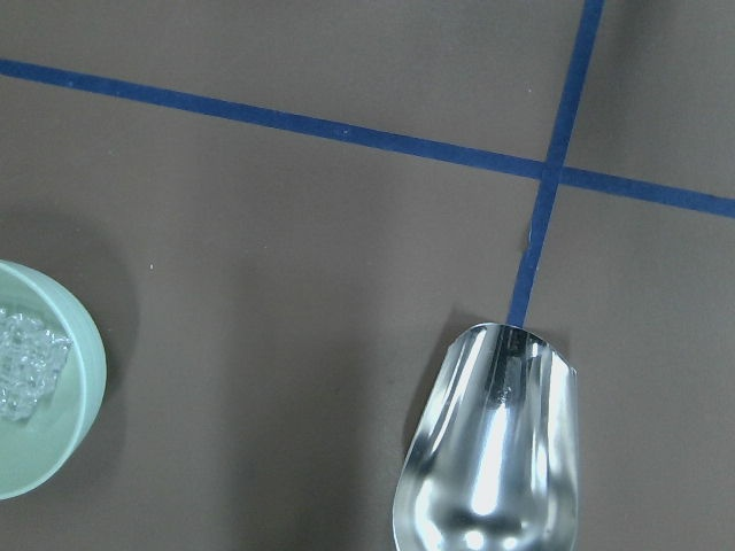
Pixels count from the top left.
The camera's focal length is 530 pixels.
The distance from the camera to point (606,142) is 29.4 cm.
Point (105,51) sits 31.6 cm from the camera.
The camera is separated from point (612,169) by 29.5 cm.
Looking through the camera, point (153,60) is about 31.4 cm away.
